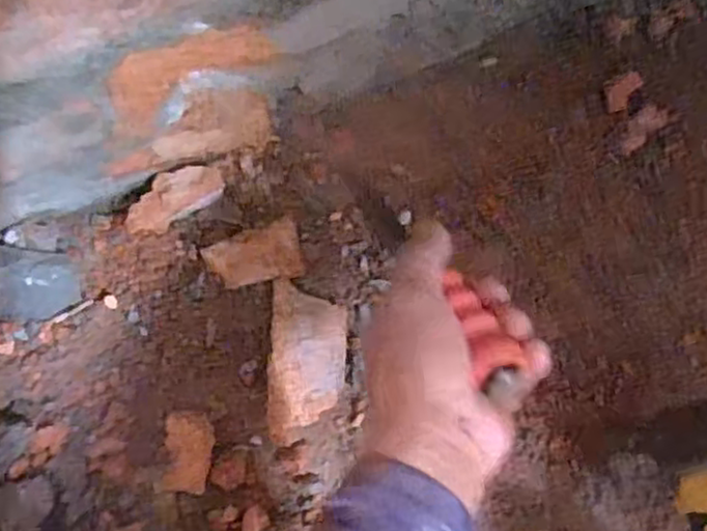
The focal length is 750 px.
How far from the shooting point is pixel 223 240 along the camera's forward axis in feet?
1.819

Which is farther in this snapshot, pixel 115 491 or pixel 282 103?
pixel 282 103

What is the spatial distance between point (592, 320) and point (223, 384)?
0.909 ft

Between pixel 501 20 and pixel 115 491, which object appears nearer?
pixel 115 491

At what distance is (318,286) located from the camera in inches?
22.02

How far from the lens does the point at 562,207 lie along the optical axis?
0.575m

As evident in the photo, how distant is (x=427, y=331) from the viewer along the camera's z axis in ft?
1.124

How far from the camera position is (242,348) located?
56.0cm

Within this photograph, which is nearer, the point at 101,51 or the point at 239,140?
the point at 101,51

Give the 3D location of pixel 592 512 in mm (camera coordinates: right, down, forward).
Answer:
(165, 171, 520)

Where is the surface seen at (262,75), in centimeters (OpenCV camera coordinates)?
(-6.3, -13.2, 52.4)

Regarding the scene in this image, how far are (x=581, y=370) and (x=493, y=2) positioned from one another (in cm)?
27.4

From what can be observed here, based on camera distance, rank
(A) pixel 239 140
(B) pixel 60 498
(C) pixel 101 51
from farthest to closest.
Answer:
(A) pixel 239 140 > (B) pixel 60 498 > (C) pixel 101 51

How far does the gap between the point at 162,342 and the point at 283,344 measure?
9.4cm

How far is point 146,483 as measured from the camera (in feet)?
1.691

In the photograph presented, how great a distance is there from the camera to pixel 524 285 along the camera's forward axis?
56.1 cm

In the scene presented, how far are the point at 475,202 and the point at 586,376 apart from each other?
6.02 inches

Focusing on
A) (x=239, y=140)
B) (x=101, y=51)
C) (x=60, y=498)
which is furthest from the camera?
(x=239, y=140)

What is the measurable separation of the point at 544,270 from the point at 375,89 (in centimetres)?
18.6

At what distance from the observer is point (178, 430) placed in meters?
0.522

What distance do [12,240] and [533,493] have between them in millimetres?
401

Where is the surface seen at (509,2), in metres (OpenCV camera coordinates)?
(0.114, -0.192, 0.549)

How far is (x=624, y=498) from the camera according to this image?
0.521 metres
